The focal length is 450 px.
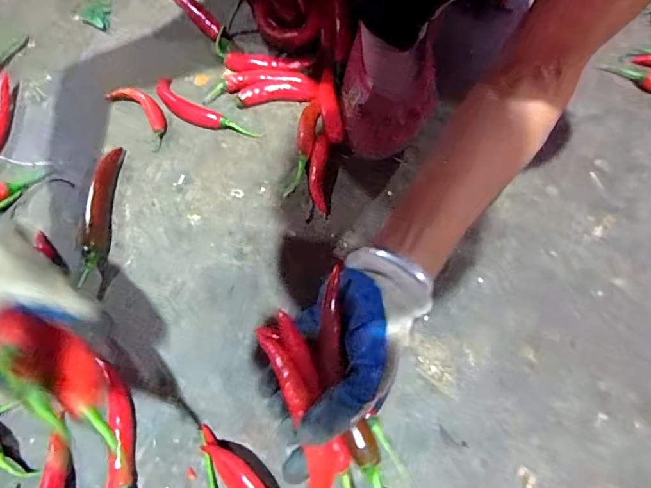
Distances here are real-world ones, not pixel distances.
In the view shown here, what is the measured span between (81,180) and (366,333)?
0.331m

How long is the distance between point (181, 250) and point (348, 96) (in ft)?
0.739

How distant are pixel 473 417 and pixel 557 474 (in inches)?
2.84

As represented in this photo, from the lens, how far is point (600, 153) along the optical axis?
0.478 metres

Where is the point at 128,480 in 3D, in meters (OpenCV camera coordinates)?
(-0.148, 0.178, 0.331)

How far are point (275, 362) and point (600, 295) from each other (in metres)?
0.306

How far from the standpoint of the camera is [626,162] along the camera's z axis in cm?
48.0

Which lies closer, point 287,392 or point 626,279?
point 287,392

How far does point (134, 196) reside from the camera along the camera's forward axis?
0.432 metres

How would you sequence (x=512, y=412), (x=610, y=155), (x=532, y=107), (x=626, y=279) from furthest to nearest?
(x=610, y=155) → (x=626, y=279) → (x=512, y=412) → (x=532, y=107)

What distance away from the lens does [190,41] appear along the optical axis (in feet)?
1.693

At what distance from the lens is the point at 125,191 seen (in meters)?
0.434

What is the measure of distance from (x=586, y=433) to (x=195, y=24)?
0.573 m

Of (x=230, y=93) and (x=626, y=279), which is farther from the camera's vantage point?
(x=230, y=93)

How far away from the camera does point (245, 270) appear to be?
1.342 ft

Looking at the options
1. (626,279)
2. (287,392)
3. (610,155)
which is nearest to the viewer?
(287,392)

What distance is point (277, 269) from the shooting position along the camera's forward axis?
41.1 cm

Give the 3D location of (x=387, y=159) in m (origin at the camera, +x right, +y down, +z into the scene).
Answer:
(0.063, -0.087, 0.462)

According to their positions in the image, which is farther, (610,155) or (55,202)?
(610,155)

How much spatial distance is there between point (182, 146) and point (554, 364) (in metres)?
0.408

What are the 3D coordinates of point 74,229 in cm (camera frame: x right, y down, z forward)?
(-23.6, -1.4, 41.3)

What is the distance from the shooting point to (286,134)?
1.542 feet

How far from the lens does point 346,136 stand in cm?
45.5
